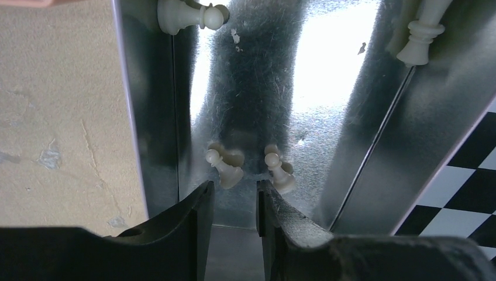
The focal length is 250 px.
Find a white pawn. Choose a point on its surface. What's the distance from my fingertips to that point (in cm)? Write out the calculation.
Where the fingertips would meet: pixel (238, 185), depth ≈ 14.8 cm
White pawn: pixel (231, 172), depth ≈ 15.4 cm
Forward = object depth - fingertip depth = 15.4 - 14.8 = 0.6 cm
Right of the fingertips ≈ -0.4 cm
Down from the fingertips ≈ -0.7 cm
Total distance = √(forward² + right² + down²) = √(0.6² + (-0.4)² + (-0.7)²) = 1.0 cm
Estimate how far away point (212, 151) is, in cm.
14.7
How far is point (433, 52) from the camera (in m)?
0.106
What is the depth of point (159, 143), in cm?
11.5
